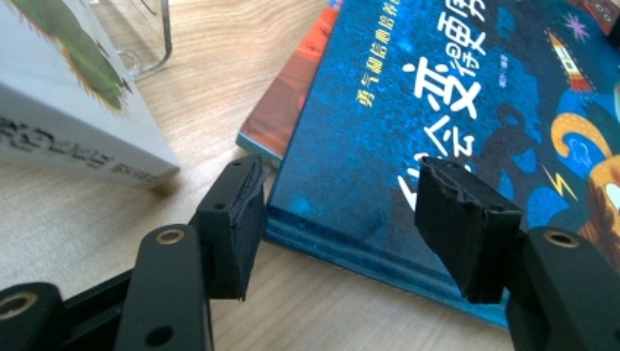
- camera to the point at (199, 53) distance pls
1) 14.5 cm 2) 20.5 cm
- 1)
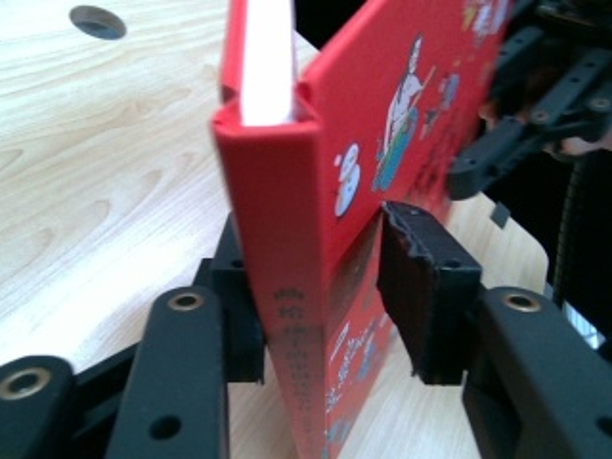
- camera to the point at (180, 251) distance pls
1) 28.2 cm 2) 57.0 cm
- 1)
